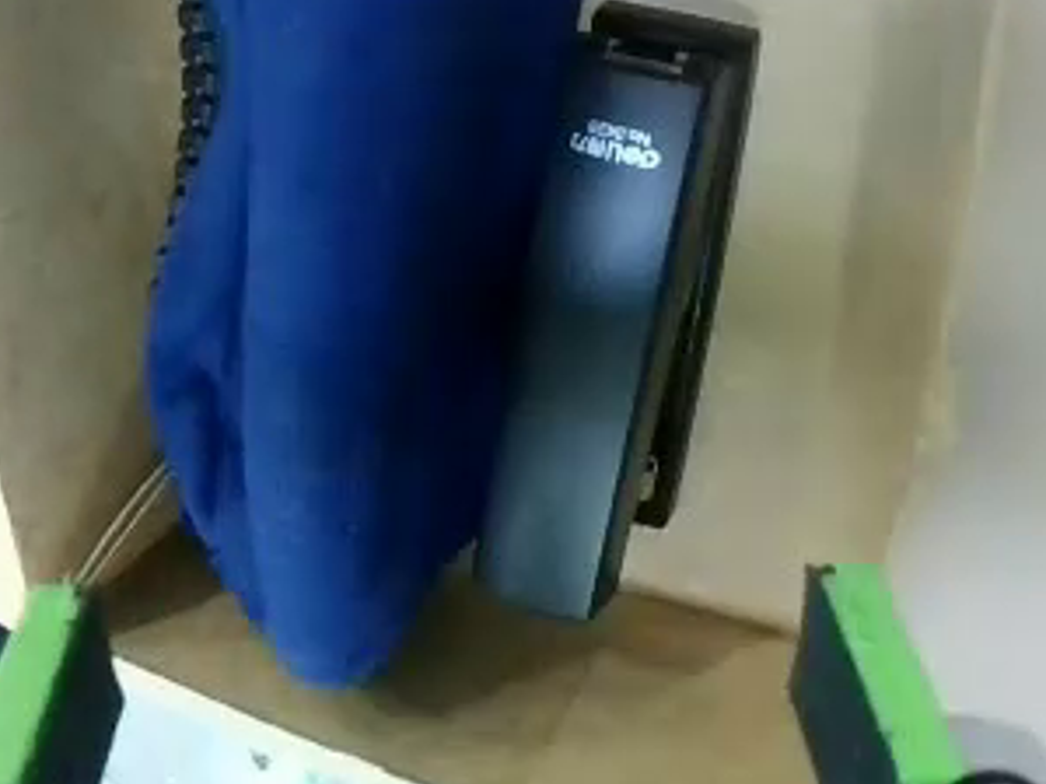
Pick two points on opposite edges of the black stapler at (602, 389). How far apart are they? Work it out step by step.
True size ≈ 11.4 cm
Opposite edges: (557, 619), (677, 11)
Size in the image = √((677 − 557)² + (619 − 11)²) = 620 px
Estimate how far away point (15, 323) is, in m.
0.262
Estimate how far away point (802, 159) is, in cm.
23.7
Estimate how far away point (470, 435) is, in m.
0.236
